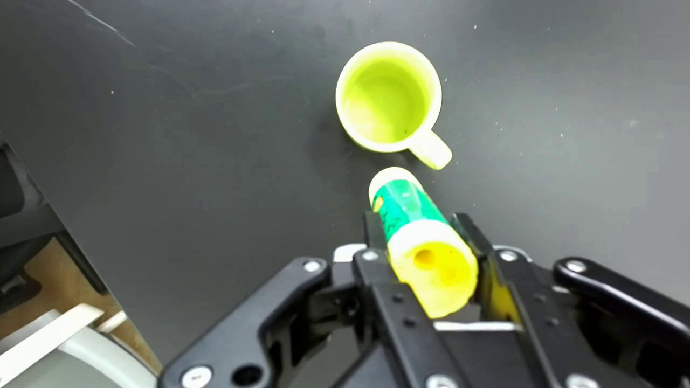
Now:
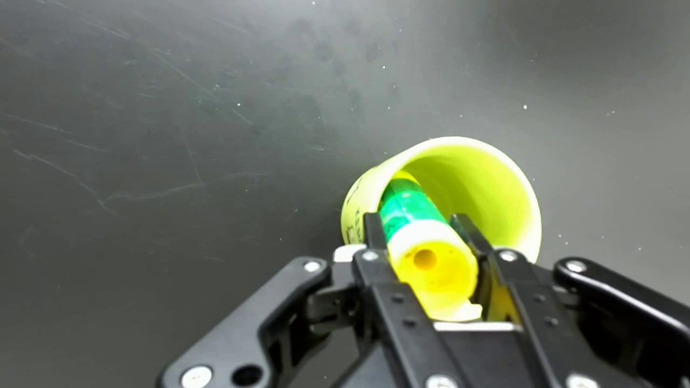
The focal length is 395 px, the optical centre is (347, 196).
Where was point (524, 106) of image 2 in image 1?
[474, 28]
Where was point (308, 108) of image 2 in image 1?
[317, 33]
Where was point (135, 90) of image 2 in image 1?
[210, 23]
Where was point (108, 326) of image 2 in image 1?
[199, 168]
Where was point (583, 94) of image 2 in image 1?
[523, 18]
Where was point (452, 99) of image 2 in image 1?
[418, 24]
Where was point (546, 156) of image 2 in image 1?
[489, 65]
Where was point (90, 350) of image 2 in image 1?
[190, 181]
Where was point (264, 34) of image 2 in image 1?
out of view
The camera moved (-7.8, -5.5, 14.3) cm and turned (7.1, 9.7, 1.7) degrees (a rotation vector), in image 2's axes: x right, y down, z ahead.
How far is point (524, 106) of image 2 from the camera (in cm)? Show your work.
Same point in image 1: (474, 28)
Lens distortion: small
Corrected for the turn = (474, 28) rotated by (-7.1, -9.7, -1.7) degrees = (396, 86)
Shift in x = 396 - 524 = -128 px
Pixels from centre = 396 - 347 = 49 px
Depth = (focal length * move right - pixels from centre * move ahead) / shift = (395 * (-7.8) - 49 * 14.3) / (-128) = (-3081 - 700.7) / (-128) = -3781.7 / (-128) = 29.5 cm
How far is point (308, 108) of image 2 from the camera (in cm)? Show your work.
Same point in image 1: (317, 33)
Lens distortion: small
Corrected for the turn = (317, 33) rotated by (-7.1, -9.7, -1.7) degrees = (247, 86)
Shift in x = 247 - 308 = -61 px
Pixels from centre = 247 - 347 = -100 px
Depth = (focal length * move right - pixels from centre * move ahead) / shift = (395 * (-7.8) - (-100) * 14.3) / (-61) = (-3081 - (-1430)) / (-61) = -1651 / (-61) = 27.1 cm
